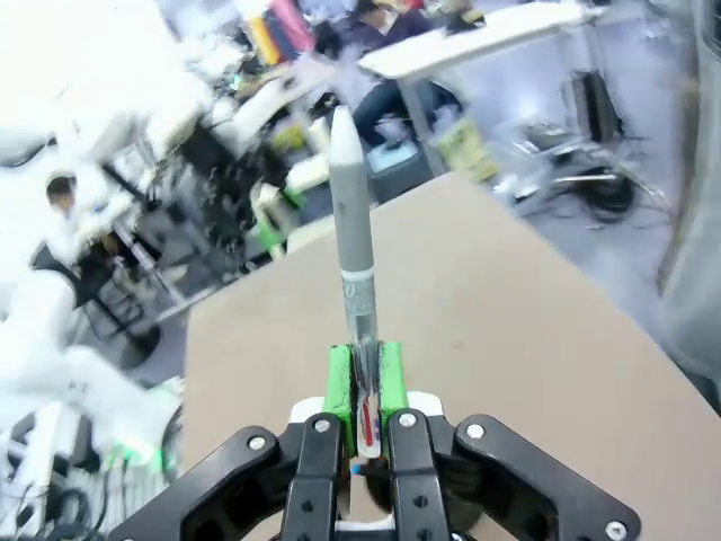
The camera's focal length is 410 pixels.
Guess how far the surface at (x=284, y=173) is from the lens. Roughly is fine. Reply in plain English.
I'd estimate 0.50 m.
How far does the camera sit from the surface at (x=227, y=186)? Roughly is fine. Reply in plain English.
Around 0.44 m.
The surface at (x=424, y=254) and the surface at (x=488, y=446): which of them is farther from the lens? Reply in plain English.
The surface at (x=424, y=254) is the farther one.
